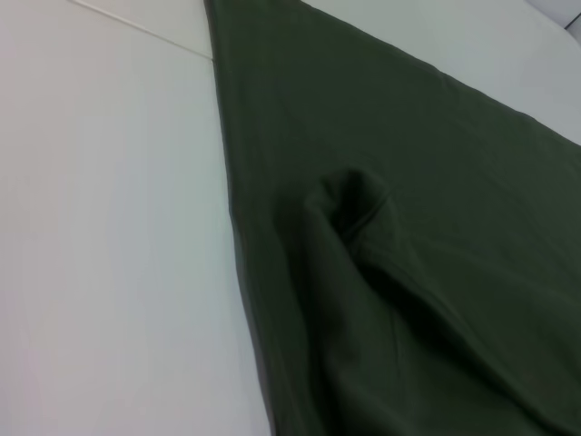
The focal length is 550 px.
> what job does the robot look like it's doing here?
It looks like it's handling or folding a piece of cloth.
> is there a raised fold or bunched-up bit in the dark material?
Yes, it's bunched up into a raised fold near the middle.
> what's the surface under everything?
A plain white surface, likely a tabletop
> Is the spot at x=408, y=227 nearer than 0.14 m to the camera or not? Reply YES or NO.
NO
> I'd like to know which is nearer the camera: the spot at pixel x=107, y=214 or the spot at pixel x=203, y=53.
The spot at pixel x=107, y=214, I think.
